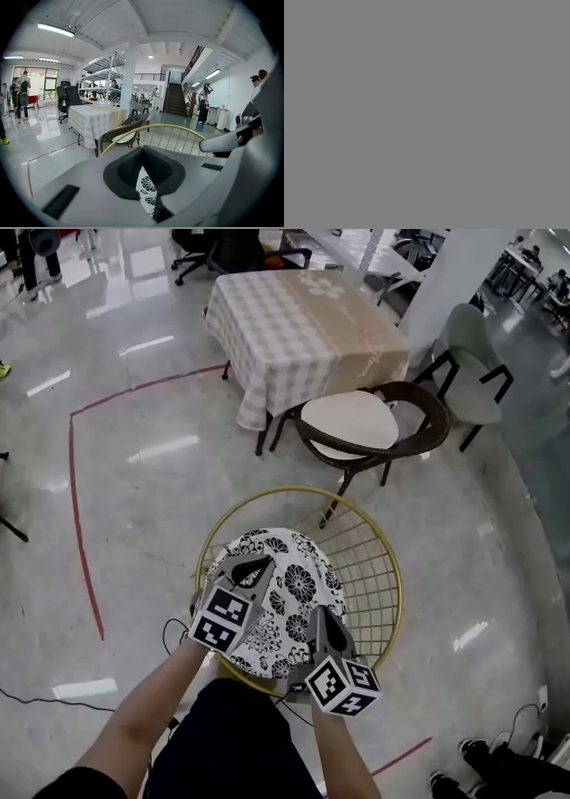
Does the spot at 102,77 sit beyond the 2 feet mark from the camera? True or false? true
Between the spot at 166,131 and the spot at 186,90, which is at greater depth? spot at 186,90
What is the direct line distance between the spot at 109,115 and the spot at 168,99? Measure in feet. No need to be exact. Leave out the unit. 13
